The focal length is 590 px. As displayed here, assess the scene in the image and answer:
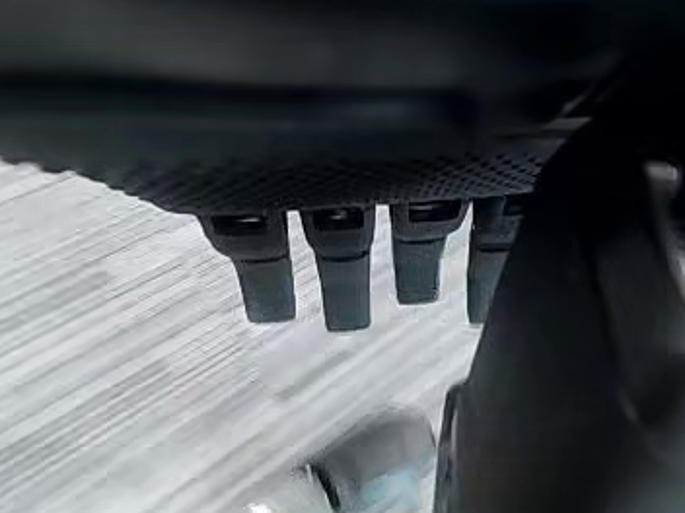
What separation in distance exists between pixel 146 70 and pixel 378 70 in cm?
2.5

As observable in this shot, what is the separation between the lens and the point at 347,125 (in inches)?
2.68

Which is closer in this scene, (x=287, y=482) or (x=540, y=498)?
(x=540, y=498)

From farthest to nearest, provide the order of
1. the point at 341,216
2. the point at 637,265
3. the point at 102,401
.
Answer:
the point at 102,401 > the point at 341,216 > the point at 637,265

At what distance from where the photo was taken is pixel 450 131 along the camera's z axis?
7.4 centimetres

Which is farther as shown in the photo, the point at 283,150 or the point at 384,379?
the point at 384,379

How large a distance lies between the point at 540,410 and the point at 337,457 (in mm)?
535

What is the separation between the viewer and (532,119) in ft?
0.233

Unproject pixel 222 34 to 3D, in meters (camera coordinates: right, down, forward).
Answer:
(-0.012, -0.023, 0.062)

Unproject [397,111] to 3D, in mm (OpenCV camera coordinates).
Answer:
(7, -17, 69)

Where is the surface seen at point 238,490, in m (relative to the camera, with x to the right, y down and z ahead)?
(-0.093, 0.212, 0.545)

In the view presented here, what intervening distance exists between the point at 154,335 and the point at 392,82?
0.545 m

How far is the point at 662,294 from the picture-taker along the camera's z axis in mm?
53

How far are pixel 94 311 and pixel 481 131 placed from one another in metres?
0.555

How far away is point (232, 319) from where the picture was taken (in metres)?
0.589

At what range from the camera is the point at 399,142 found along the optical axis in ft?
0.249

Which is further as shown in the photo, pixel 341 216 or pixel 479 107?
pixel 341 216

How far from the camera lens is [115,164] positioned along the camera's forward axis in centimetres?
8.1

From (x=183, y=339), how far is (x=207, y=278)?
0.208 ft

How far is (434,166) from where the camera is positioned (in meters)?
0.081

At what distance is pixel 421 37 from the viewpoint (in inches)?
2.39

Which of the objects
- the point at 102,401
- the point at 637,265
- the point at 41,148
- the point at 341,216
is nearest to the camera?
the point at 637,265
